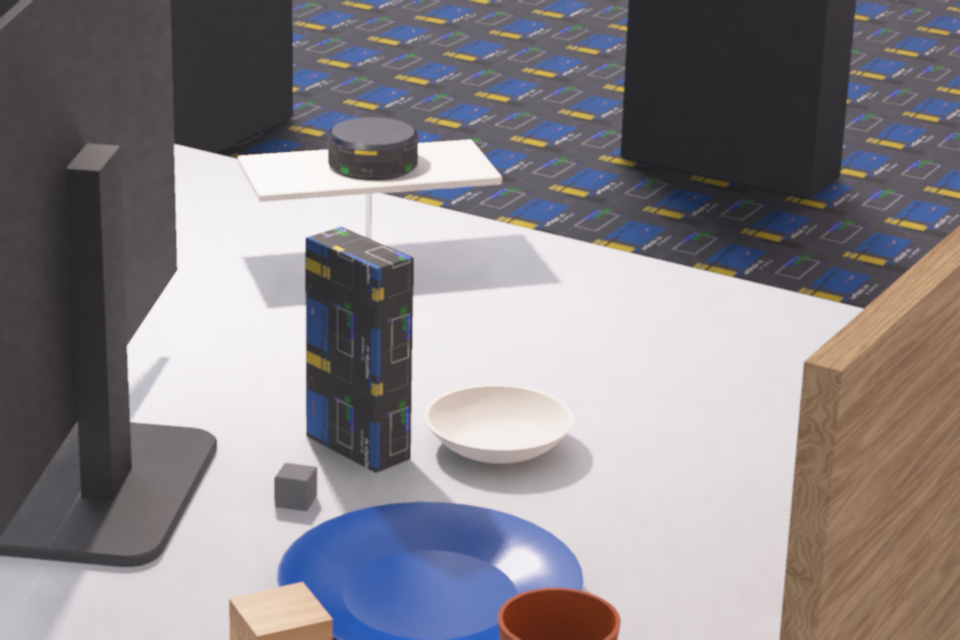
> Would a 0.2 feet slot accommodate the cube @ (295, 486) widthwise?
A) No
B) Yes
B
